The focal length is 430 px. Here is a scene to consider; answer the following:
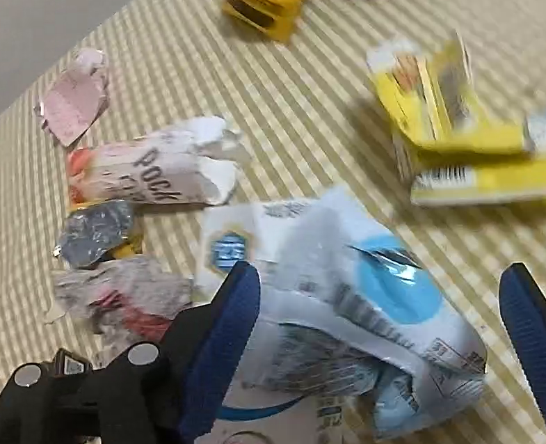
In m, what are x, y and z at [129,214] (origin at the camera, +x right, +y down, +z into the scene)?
(-0.073, -0.002, 0.206)

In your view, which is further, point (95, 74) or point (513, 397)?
point (95, 74)

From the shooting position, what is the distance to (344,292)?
0.129 m

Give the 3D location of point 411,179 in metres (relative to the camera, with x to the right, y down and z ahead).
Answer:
(0.059, -0.018, 0.175)

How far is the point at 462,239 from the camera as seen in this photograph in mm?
172

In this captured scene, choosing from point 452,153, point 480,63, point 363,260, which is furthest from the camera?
point 480,63

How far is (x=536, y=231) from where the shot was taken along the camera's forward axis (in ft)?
0.525

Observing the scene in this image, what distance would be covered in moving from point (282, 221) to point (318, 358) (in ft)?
0.177

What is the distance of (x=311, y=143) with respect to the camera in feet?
0.721

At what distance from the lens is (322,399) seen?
0.137 m

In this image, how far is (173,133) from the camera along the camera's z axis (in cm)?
20.0

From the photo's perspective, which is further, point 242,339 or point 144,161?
point 144,161

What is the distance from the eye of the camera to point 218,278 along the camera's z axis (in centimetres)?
16.5

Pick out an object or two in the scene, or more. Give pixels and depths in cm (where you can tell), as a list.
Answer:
- small silver wrapper [97,234]: 20.0 cm
- yellow box [448,125]

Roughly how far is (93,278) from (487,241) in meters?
0.166

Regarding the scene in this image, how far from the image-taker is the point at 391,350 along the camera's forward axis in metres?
0.120

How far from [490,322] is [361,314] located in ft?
0.225

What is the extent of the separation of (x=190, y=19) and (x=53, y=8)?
35.3 centimetres
